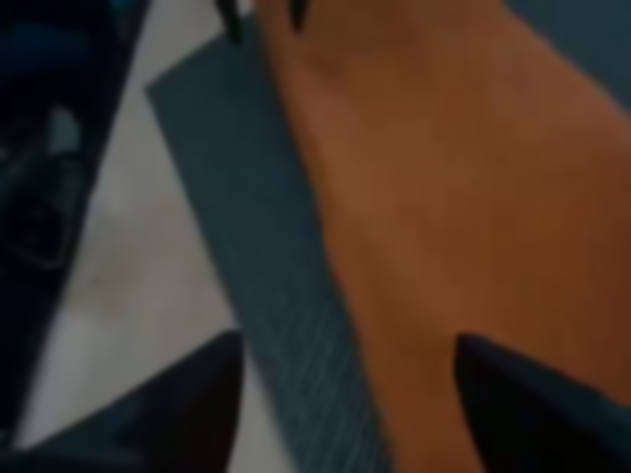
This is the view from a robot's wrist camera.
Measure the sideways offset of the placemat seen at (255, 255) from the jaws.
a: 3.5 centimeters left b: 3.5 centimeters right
a
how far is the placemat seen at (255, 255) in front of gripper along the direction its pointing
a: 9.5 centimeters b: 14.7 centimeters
b
